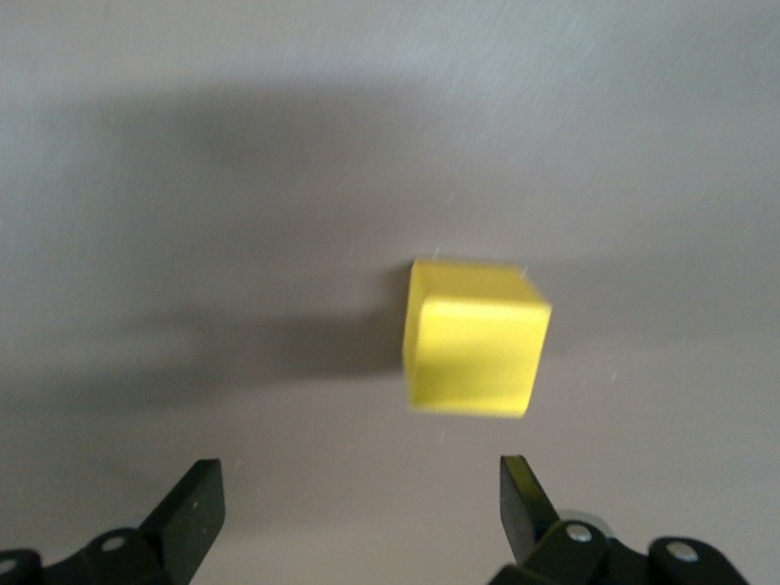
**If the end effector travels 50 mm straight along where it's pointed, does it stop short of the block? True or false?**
false

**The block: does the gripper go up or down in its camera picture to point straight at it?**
up

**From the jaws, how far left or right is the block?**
right: 44 mm

